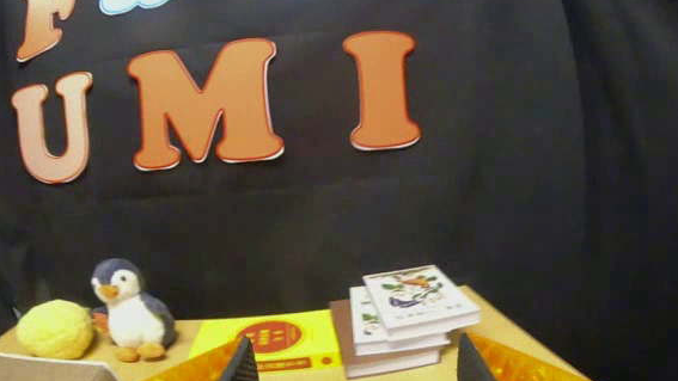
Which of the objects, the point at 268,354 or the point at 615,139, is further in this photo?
the point at 615,139

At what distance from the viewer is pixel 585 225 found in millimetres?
950

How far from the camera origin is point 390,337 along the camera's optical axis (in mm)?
543

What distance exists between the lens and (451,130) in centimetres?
90.3

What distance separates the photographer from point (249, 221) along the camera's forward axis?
885 millimetres

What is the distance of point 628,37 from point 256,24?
94.3 cm

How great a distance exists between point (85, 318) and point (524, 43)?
50.32 inches

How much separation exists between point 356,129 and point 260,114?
0.224m

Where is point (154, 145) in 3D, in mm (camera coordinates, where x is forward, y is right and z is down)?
(843, -432, -119)

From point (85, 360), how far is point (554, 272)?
1.163 meters

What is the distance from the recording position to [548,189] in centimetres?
94.0

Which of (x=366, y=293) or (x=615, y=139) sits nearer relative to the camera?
(x=366, y=293)

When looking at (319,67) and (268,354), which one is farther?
(319,67)

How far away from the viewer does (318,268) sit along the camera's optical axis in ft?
2.984

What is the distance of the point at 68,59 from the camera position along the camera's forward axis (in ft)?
2.610

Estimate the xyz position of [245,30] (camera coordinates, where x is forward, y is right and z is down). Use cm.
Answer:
(83.3, -22.3, -42.9)

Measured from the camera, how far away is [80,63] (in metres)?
0.801

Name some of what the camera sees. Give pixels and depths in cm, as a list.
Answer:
- yellow packet [273, 339]: 61.7 cm
- toy penguin [132, 312]: 61.5 cm
- yellow ball [55, 329]: 54.7 cm
